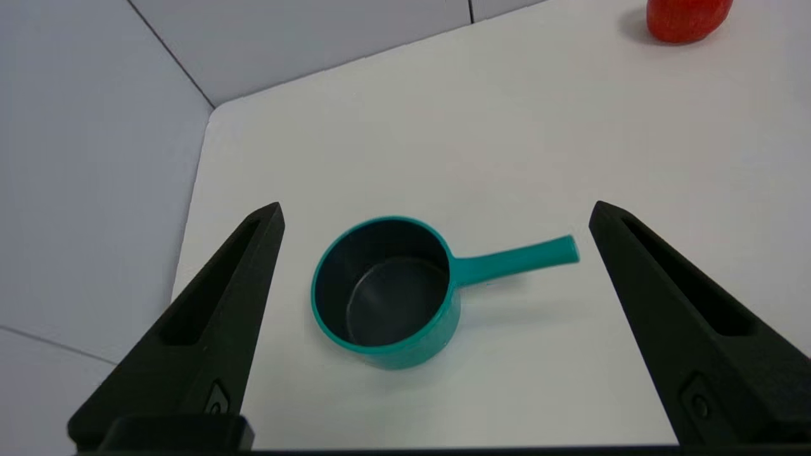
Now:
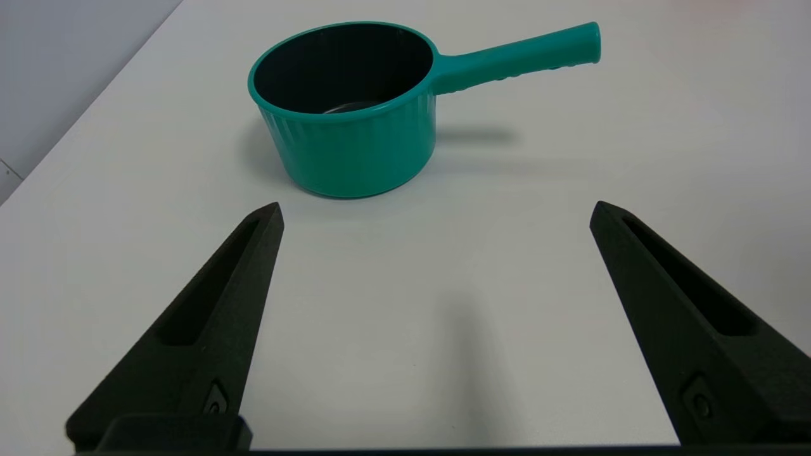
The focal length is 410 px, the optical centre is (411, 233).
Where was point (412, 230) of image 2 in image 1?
[460, 394]
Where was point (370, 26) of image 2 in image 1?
[388, 222]
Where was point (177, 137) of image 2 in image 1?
hidden
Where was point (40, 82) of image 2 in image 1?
[136, 292]
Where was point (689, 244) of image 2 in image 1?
hidden
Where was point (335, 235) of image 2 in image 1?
[404, 406]
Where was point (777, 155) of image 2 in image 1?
[737, 267]
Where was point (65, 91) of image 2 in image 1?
[151, 286]
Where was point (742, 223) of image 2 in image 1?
hidden
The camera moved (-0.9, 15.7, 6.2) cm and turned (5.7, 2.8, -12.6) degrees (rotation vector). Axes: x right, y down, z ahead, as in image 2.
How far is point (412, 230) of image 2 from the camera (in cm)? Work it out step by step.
Match in image 1: (460, 394)
Lens distortion: small
With the camera's turn undone = (460, 394) rotated by (-5.7, -2.8, 12.6) degrees = (399, 447)
Parallax in y = 447 - 230 = 217 px
Pixels from centre = 447 - 233 = 214 px
Depth = (focal length × move down - pixels from centre × move ahead) / parallax = (410 × 15.7 - 214 × 6.2) / 217 = (6437 - 1326.8) / 217 = 5110.2 / 217 = 23.5 cm
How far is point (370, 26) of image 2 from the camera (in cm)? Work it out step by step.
Match in image 1: (388, 222)
Lens distortion: small
With the camera's turn undone = (388, 222) rotated by (-5.7, -2.8, 12.6) degrees = (366, 256)
Parallax in y = 256 - 26 = 230 px
Pixels from centre = 256 - 233 = 23 px
Depth = (focal length × move down - pixels from centre × move ahead) / parallax = (410 × 15.7 - 23 × 6.2) / 230 = (6437 - 142.6) / 230 = 6294.4 / 230 = 27.4 cm
